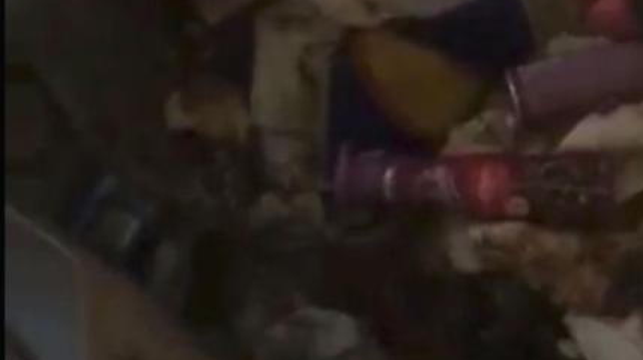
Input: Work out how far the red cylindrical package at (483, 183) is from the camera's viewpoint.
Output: About 2.68 m.
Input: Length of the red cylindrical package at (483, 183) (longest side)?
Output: About 0.21 m.
